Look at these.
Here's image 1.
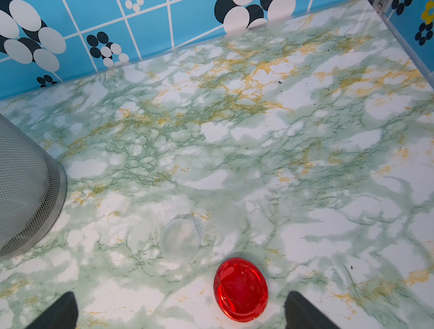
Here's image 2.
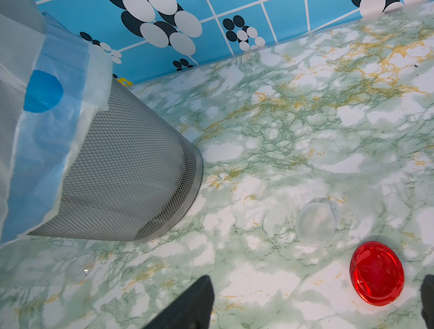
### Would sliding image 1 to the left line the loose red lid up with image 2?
No.

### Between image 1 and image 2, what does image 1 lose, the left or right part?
Left.

